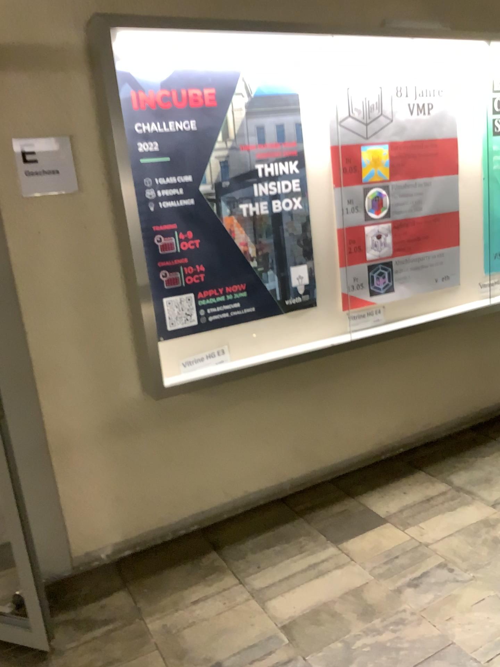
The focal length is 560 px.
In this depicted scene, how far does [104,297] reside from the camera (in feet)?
7.68

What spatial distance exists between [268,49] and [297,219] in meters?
0.74

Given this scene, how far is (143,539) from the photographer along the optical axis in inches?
102

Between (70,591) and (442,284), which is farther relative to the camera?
(442,284)

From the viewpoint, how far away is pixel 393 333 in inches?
120

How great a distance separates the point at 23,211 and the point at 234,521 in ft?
5.55

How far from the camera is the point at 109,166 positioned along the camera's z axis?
2.23 meters

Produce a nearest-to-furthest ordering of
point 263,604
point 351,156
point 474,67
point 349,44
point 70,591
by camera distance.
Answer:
point 263,604 < point 70,591 < point 349,44 < point 351,156 < point 474,67

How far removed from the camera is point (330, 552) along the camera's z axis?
2402mm

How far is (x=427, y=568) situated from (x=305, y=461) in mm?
867

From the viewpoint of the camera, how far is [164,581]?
2.33 m

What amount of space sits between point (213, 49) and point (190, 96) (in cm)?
20

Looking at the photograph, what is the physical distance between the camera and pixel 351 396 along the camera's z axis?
3.04 meters

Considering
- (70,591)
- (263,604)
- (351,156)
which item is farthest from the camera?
(351,156)

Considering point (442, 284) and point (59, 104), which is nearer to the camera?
point (59, 104)

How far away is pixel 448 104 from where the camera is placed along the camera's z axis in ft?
9.80

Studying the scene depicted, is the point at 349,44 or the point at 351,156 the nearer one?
the point at 349,44

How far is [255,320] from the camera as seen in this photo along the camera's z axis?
2.65 meters

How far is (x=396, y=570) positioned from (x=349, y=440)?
2.97 ft

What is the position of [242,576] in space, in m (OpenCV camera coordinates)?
(-0.03, 1.03, 2.31)

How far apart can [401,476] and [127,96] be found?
7.44 ft

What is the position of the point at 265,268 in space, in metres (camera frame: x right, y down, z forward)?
(0.08, -0.27, 2.63)

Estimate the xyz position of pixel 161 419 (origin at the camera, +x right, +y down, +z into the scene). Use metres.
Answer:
(-0.40, 0.43, 2.55)
